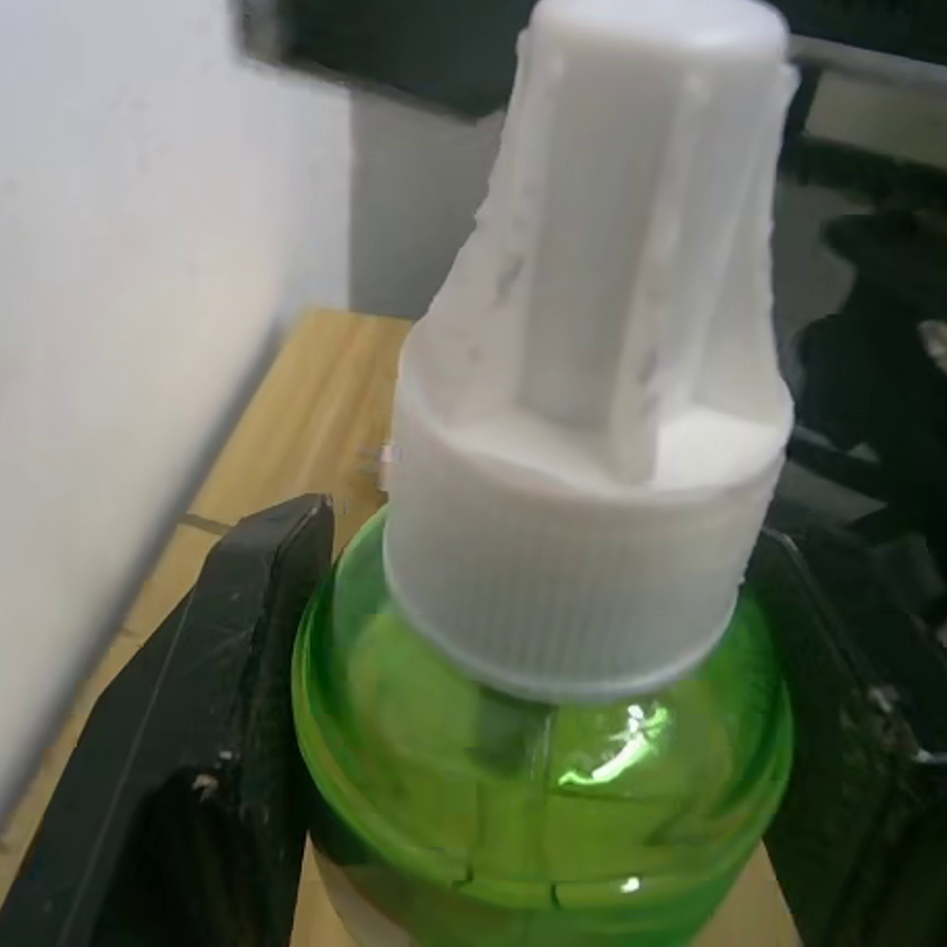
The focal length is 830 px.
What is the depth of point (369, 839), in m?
0.06
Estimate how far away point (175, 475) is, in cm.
46.8
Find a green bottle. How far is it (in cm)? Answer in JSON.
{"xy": [542, 708], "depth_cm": 5.9}
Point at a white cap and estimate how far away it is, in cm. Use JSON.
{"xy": [594, 417], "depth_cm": 5.4}
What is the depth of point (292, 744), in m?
0.07
